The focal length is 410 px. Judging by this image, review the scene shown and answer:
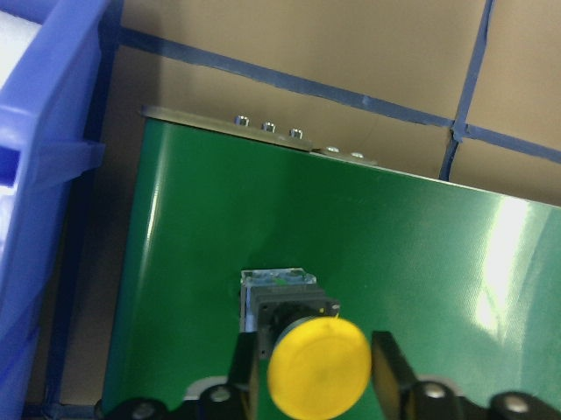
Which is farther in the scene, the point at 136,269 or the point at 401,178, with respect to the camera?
the point at 401,178

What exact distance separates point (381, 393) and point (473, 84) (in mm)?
231

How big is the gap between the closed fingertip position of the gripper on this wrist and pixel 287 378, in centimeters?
2.7

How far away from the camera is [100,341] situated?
250mm

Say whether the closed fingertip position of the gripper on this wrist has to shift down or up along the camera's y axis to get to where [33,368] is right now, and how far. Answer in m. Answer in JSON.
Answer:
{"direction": "down", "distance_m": 0.038}

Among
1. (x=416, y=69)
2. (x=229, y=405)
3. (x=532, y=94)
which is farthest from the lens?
(x=532, y=94)

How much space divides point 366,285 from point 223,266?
7.9 cm

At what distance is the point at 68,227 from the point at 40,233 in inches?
2.19

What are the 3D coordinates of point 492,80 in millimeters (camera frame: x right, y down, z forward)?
(148, -91, 287)

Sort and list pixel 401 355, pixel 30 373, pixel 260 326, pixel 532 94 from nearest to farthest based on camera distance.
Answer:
pixel 401 355 → pixel 260 326 → pixel 30 373 → pixel 532 94

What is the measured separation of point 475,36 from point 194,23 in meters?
0.190

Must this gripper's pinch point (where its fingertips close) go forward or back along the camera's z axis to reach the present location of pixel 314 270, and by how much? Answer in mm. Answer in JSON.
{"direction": "forward", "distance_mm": 51}

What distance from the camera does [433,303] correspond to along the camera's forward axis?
0.233 metres

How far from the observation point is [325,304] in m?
0.169

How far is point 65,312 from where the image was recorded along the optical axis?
0.241 meters

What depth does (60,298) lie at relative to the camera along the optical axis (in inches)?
9.41

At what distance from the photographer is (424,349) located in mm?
236

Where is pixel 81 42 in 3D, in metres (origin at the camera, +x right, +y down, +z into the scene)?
(-0.067, -0.056, 0.135)

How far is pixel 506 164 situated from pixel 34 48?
0.303 metres

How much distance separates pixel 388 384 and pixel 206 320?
0.324 feet

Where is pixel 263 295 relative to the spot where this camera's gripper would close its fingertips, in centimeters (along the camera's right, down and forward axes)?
(-2.1, -2.2, 1.0)

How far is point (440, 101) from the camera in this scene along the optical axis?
28.2cm

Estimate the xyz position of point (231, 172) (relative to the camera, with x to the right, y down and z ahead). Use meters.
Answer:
(-0.025, -0.017, 0.193)

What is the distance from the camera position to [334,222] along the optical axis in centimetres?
21.1

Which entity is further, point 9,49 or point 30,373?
point 30,373

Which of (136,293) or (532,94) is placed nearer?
(136,293)

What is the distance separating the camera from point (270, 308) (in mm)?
165
